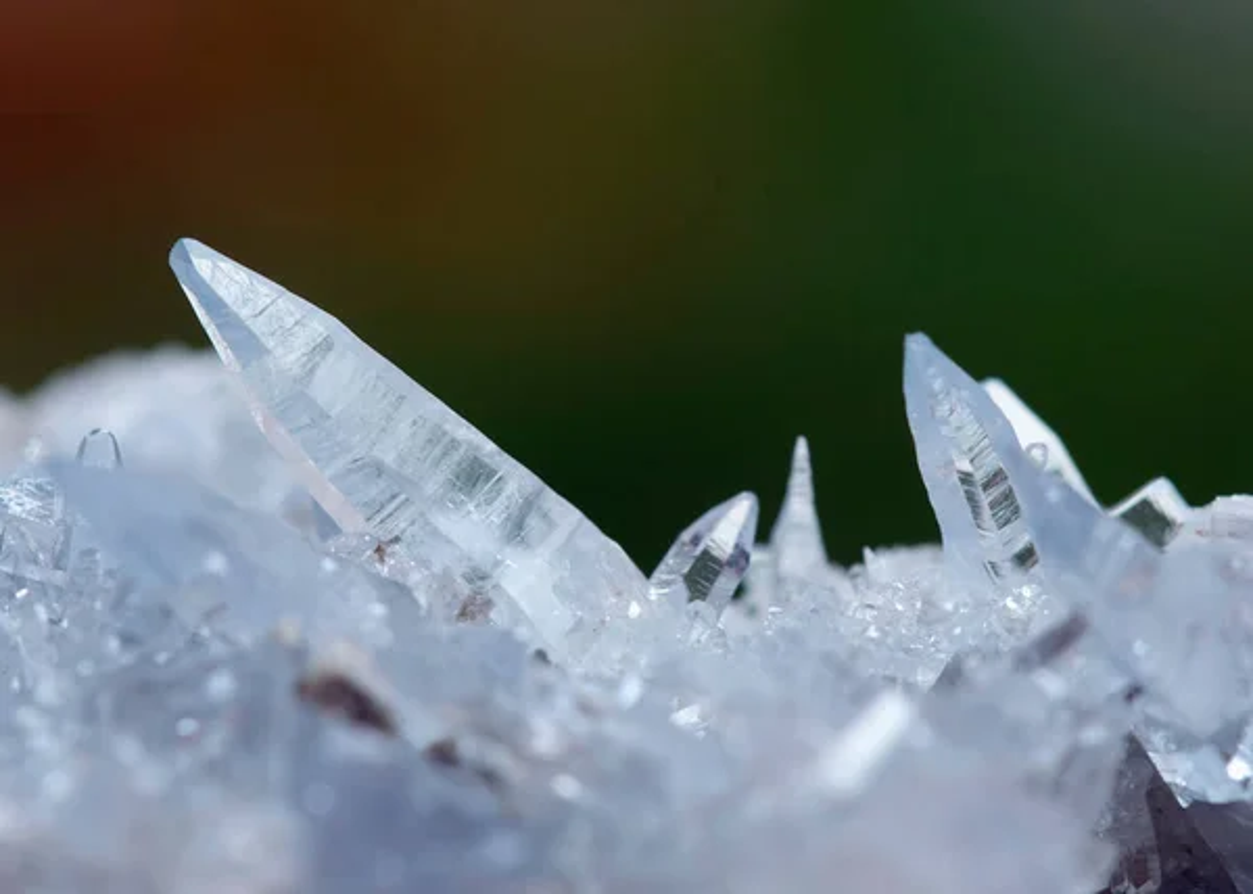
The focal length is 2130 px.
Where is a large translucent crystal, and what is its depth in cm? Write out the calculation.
Position in the image: (414, 466)
Edges: (172, 262), (627, 642)
Apparent span = sqrt((627 - 172)^2 + (642 - 262)^2) = 593 px
Real span ≈ 1.7 cm
Depth = focal length * real span / apparent span = 2130 * 1.7 / 593 = 6.1 cm
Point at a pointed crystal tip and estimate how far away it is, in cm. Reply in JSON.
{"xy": [798, 521], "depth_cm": 8.2}
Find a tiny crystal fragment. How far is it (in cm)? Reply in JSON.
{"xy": [708, 556], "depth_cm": 6.5}
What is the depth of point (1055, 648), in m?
0.053
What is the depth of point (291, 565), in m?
0.054
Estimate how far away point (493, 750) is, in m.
0.050
